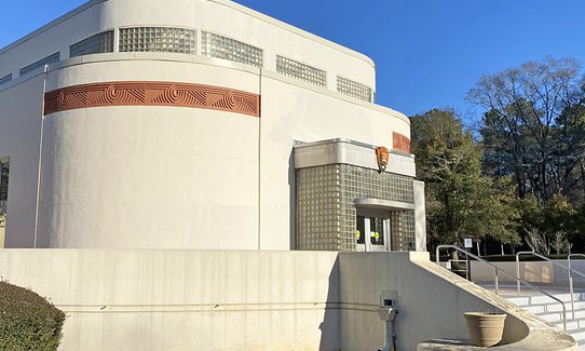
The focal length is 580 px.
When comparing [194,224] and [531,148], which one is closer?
[194,224]

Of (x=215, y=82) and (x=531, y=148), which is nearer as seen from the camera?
(x=215, y=82)

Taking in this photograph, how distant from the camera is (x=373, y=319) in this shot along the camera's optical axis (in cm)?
1277

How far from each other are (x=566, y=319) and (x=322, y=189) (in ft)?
23.3

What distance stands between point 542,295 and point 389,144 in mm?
8596

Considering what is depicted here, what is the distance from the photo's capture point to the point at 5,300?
9.13 m

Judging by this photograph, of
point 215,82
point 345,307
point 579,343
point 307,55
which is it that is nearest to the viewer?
point 579,343

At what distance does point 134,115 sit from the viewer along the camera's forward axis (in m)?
15.8

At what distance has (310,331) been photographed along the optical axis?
42.9ft

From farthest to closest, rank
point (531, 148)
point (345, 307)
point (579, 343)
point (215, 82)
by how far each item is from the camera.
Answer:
point (531, 148) > point (215, 82) > point (345, 307) > point (579, 343)

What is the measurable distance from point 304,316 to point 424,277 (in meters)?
2.90

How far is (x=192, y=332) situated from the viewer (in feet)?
38.8

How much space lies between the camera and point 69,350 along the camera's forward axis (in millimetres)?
11116

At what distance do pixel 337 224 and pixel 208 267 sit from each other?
4.93 metres

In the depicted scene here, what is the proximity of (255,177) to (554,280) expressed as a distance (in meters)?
11.0

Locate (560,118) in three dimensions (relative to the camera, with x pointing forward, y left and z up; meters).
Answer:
(58.17, -26.74, 5.71)

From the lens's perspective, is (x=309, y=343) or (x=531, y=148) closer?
(x=309, y=343)

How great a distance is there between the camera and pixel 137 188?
15.4m

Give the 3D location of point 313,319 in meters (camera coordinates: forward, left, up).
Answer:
(13.13, -0.47, -3.21)

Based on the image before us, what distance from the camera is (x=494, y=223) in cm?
3355

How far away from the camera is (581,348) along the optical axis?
11022 mm

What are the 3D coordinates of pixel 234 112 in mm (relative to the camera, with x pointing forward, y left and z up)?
(16365, 1620, 1758)

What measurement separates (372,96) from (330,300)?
39.5ft
